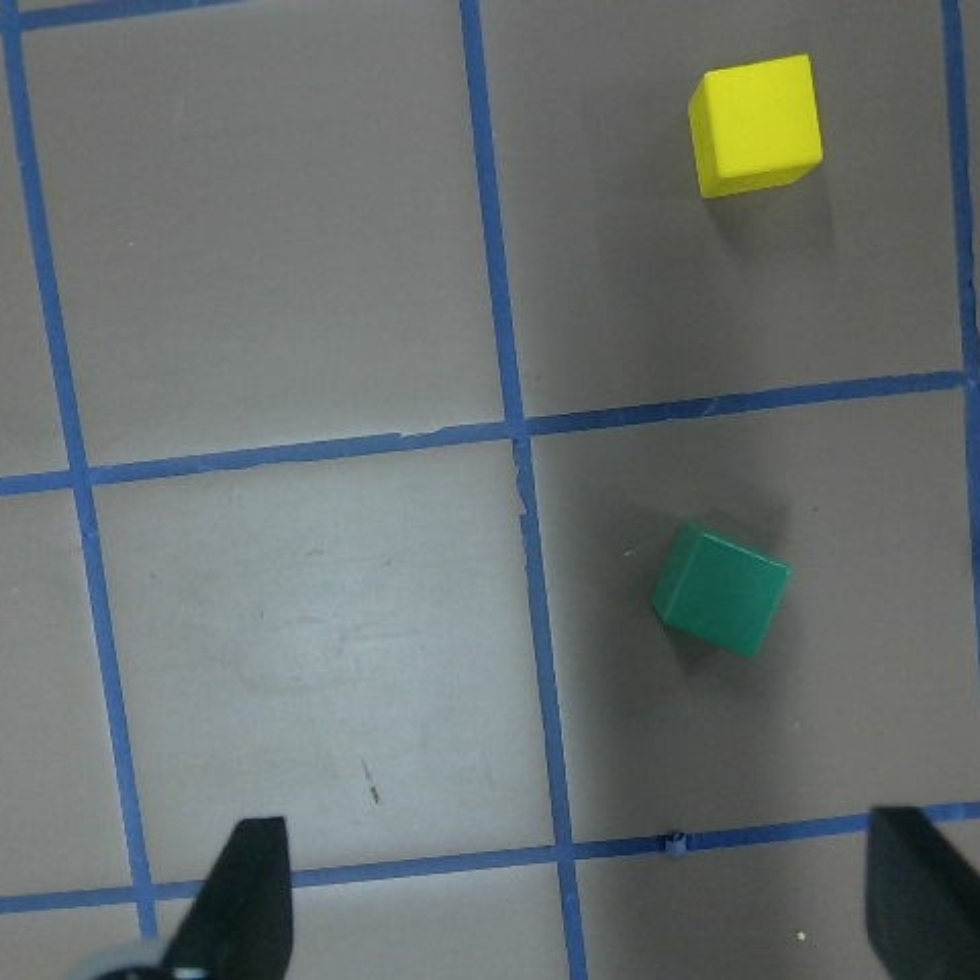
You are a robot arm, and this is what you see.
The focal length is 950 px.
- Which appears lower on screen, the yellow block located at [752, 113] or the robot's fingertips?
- The robot's fingertips
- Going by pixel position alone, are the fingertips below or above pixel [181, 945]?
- Above
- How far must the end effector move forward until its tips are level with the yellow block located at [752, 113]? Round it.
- 12 inches
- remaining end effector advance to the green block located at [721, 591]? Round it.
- 12 inches
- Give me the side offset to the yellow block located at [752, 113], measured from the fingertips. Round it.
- 4 inches right
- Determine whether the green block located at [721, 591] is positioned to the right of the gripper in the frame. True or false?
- True
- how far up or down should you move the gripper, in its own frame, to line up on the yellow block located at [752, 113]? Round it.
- 8 inches up
